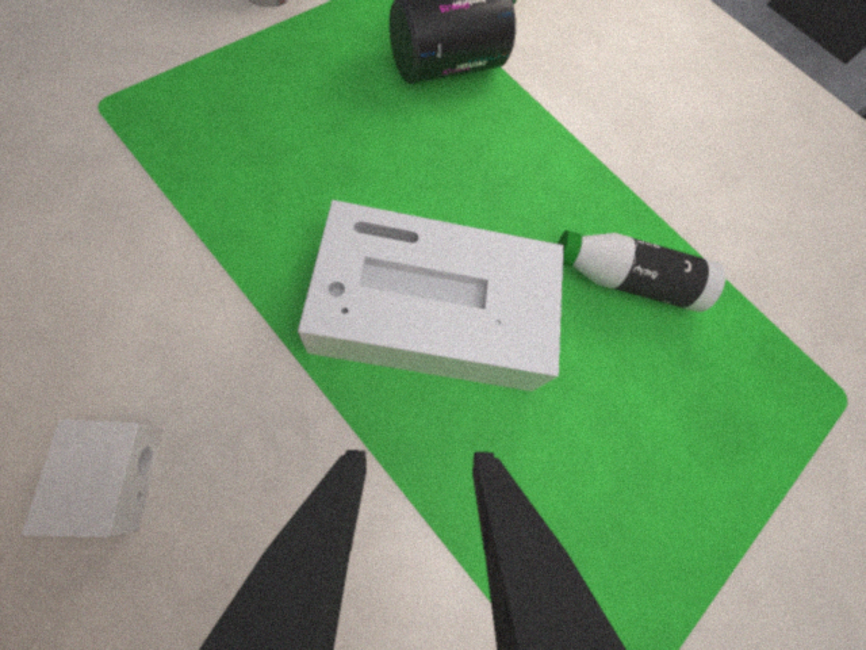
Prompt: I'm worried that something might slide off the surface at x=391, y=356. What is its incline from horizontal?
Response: 90 deg.

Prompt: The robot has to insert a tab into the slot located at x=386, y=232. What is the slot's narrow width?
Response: 0.4 inches.

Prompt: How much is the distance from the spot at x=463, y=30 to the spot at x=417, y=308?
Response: 11.1 inches.

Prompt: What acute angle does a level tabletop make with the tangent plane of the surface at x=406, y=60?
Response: 90 deg.

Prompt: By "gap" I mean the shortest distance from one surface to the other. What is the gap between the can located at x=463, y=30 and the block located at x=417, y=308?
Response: 6.9 inches.

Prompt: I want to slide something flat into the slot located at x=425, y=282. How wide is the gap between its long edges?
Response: 1.0 inches.

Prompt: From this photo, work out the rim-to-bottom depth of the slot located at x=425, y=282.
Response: 0.5 inches.

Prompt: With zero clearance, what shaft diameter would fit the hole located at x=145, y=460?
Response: 0.8 inches.

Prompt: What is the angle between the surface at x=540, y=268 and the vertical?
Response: 90 deg.

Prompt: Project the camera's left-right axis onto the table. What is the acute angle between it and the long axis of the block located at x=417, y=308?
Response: 8 deg.

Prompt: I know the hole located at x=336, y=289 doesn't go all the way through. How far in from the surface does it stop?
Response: 0.5 inches.

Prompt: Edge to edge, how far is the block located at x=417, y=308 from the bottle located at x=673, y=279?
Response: 0.4 inches.

